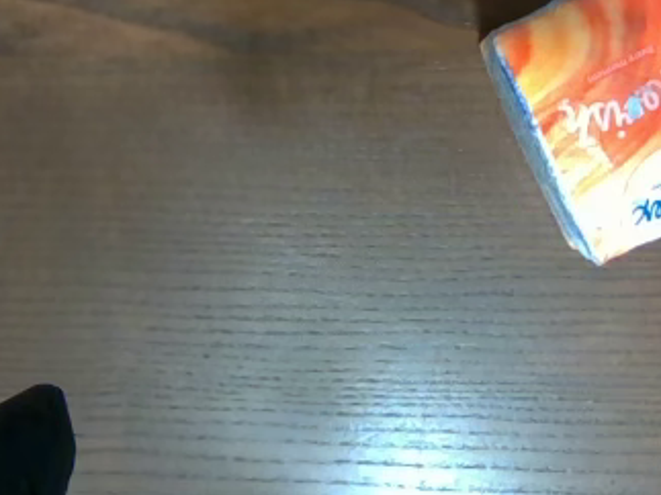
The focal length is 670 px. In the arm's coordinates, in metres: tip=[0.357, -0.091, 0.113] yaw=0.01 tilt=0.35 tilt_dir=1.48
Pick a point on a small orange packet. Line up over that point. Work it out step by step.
Small orange packet: at (631, 144)
Where the gripper would land: (371, 254)
Error right in the picture ≈ 0.070 m
Error up in the picture ≈ 0.038 m
Picture right, in the arm's axes = (cos(yaw), sin(yaw)) = (cos(0.01), sin(0.01)) = (1.000, 0.010)
Picture up, in the arm's axes = (-sin(yaw), cos(yaw)) = (-0.010, 1.000)
Move = error right × picture right + error up × picture up = 0.070 × (1.000, 0.010) + 0.038 × (-0.010, 1.000) = (0.070, 0.039) m
Goal = tip + move = (0.357, -0.091) + (0.070, 0.039) = (0.427, -0.052) m
Distance to move = √(0.070² + 0.039²) = 0.080 m
Lined up before the move (within 0.02 m)? 0.080 ≥ 0.02, so no
